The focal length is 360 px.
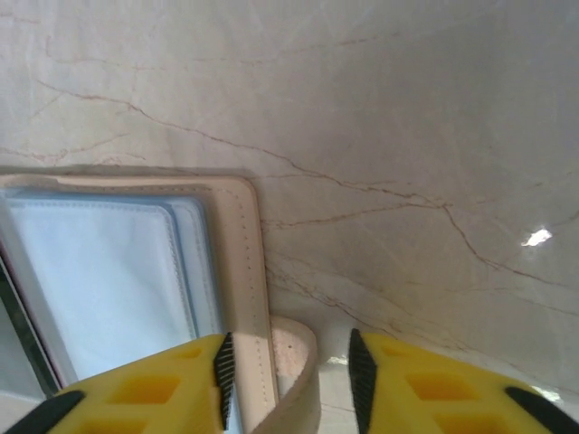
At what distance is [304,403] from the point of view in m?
0.083

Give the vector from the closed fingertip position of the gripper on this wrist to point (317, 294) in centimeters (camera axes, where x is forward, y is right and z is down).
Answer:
(0.2, 0.7, -1.5)

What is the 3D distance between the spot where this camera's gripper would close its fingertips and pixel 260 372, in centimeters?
2.2

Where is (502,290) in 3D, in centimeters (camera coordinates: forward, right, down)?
(7.9, 4.9, 1.6)

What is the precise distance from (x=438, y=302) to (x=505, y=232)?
0.88 inches

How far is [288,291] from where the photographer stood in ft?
0.318

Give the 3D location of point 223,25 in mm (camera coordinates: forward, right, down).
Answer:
(73, -13, -40)

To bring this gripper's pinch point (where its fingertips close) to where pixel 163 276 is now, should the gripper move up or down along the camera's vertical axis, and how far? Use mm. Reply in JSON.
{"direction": "up", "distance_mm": 20}

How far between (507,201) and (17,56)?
12.3 centimetres

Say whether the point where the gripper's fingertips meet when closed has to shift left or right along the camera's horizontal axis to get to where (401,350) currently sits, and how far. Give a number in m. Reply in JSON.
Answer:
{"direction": "right", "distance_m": 0.024}

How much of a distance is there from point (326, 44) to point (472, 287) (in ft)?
0.203

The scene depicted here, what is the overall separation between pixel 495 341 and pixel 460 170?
0.044 meters

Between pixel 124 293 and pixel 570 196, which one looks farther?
pixel 124 293

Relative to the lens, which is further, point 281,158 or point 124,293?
point 124,293

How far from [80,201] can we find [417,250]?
0.286 feet

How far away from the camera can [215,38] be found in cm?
7.5

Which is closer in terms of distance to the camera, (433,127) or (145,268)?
(433,127)

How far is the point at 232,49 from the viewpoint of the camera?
7.5cm

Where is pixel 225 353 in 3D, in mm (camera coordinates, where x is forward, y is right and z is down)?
(88, -15, 34)

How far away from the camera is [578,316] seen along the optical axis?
3.00 inches

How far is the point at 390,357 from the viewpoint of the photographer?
0.245 ft

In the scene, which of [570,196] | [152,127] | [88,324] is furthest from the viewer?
[88,324]

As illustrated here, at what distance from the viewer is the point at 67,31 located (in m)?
0.085

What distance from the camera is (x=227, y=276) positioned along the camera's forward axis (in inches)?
3.83

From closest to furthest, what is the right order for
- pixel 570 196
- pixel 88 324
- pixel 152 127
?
pixel 570 196 < pixel 152 127 < pixel 88 324

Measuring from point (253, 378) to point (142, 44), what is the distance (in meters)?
0.097

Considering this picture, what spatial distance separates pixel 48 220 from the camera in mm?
101
